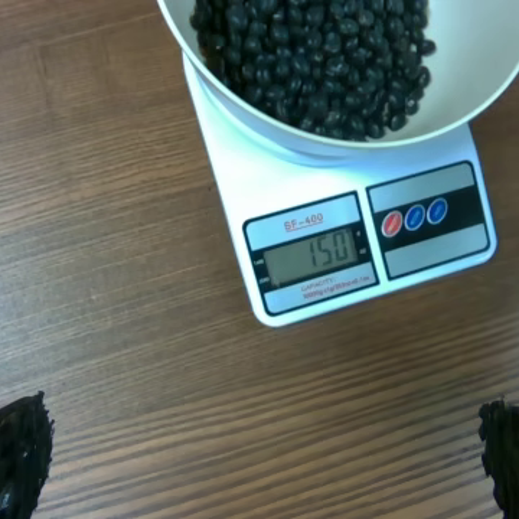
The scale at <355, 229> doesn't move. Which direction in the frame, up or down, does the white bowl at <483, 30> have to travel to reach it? Down
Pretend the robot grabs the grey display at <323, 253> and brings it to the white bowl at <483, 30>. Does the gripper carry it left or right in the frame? Right
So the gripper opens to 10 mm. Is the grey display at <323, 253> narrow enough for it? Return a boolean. False
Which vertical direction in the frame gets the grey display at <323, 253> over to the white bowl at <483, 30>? Up
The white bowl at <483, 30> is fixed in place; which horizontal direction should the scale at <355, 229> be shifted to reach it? Right
